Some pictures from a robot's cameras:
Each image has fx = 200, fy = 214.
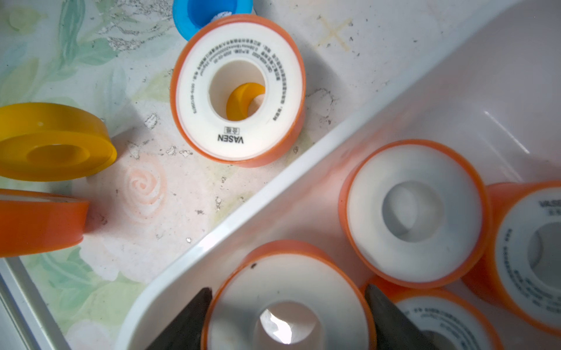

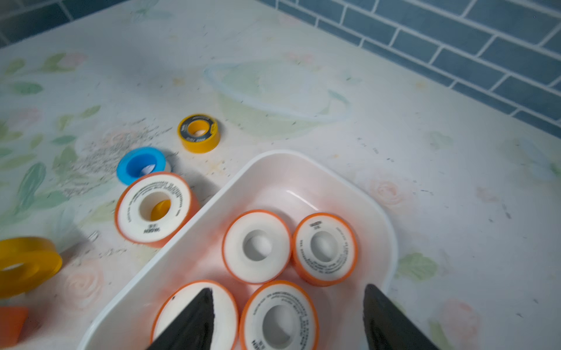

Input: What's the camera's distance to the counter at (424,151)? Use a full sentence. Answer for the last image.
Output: The counter at (424,151) appears at a camera distance of 32.3 centimetres.
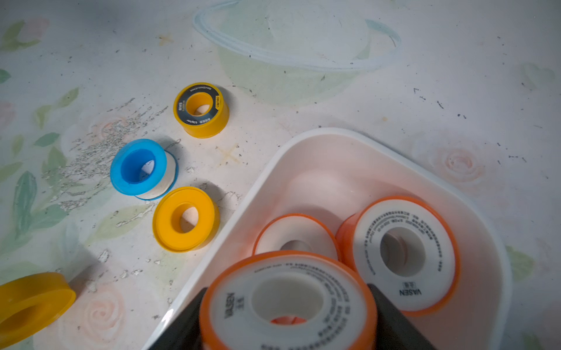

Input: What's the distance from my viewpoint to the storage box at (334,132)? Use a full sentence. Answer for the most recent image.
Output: The distance from the camera to the storage box at (334,132) comes out to 15.0 centimetres.
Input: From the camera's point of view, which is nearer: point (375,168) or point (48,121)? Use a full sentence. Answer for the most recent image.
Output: Looking at point (375,168) and point (48,121), the camera sits closer to point (375,168).
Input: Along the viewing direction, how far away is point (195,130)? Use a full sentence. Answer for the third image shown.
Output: From where the picture was taken, point (195,130) is about 21.0 centimetres away.
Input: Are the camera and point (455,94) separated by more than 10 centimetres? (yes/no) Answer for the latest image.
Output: Yes.
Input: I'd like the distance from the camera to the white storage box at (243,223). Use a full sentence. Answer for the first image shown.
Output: The estimated depth of the white storage box at (243,223) from the camera is 7.9 centimetres.
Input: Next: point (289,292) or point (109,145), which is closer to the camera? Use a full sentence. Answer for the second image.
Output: Looking at point (289,292) and point (109,145), what sits nearer the lens is point (289,292).
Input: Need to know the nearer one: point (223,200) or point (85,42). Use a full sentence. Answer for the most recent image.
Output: Measured from the camera, the closer of point (223,200) and point (85,42) is point (223,200).
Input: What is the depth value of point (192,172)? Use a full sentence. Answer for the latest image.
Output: Relative to the camera, point (192,172) sits at a depth of 21.3 centimetres.
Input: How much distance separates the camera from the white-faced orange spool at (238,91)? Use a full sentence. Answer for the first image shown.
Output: Along the camera's viewing axis, the white-faced orange spool at (238,91) is 12.8 centimetres out.
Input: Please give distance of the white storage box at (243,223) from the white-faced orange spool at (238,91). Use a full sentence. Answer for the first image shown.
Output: From the white storage box at (243,223) to the white-faced orange spool at (238,91) it is 8.7 centimetres.
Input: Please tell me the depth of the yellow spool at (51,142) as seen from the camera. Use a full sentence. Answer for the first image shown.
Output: The yellow spool at (51,142) lies at roughly 11.5 centimetres from the camera.
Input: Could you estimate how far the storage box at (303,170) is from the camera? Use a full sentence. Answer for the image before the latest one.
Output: The range from the camera to the storage box at (303,170) is 23.5 centimetres.
